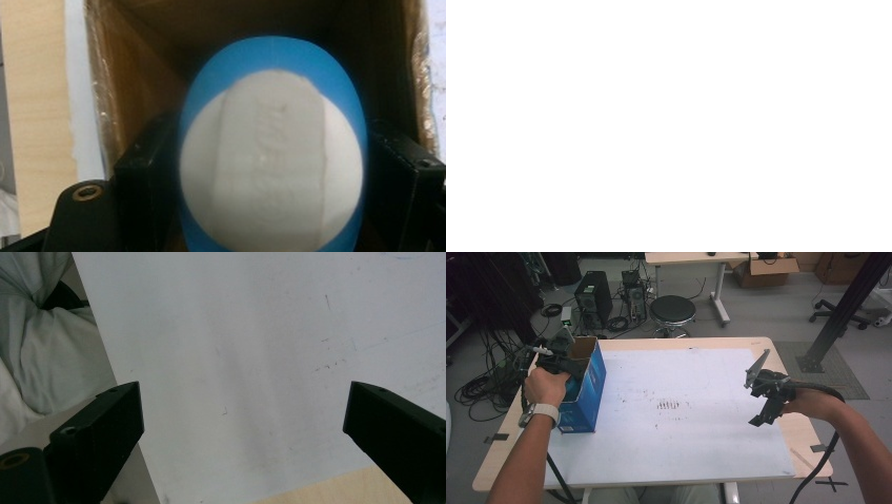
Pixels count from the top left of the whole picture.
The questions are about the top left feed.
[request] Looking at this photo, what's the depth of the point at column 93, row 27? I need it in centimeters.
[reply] around 10.1cm
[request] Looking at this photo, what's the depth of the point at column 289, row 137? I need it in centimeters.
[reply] around 6.9cm
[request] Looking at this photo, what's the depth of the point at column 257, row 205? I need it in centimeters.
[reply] around 6.9cm
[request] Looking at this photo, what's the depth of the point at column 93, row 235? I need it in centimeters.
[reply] around 6.1cm
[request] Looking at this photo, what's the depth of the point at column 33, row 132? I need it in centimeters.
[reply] around 31.0cm
